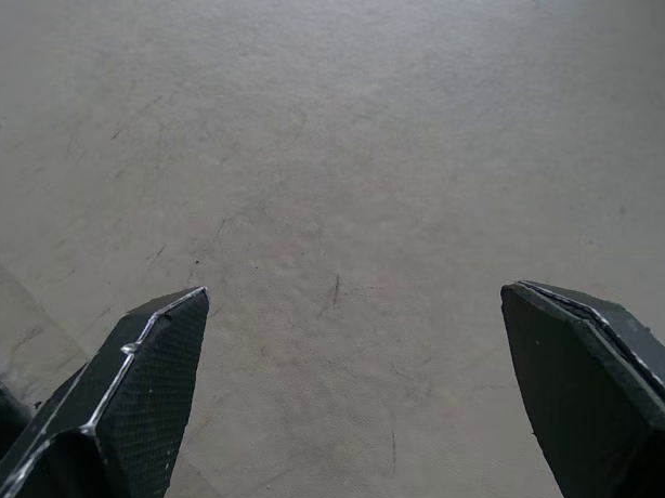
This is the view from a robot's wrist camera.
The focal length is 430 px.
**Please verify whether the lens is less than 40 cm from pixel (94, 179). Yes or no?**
Yes

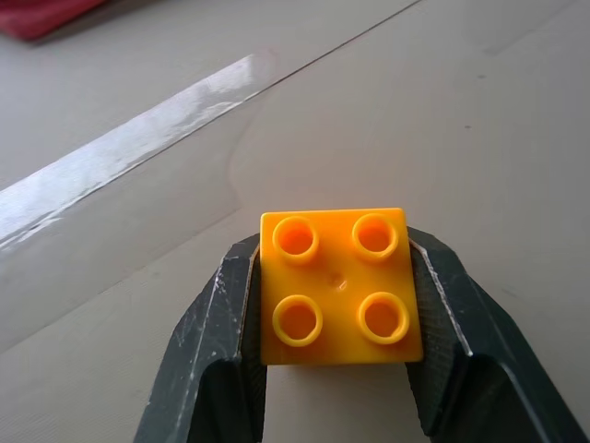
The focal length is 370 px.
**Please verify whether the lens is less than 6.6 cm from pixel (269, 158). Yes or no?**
No

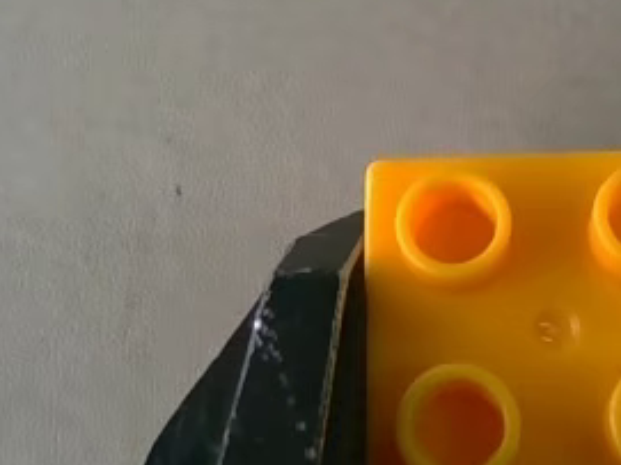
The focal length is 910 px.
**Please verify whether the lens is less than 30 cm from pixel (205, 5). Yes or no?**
Yes

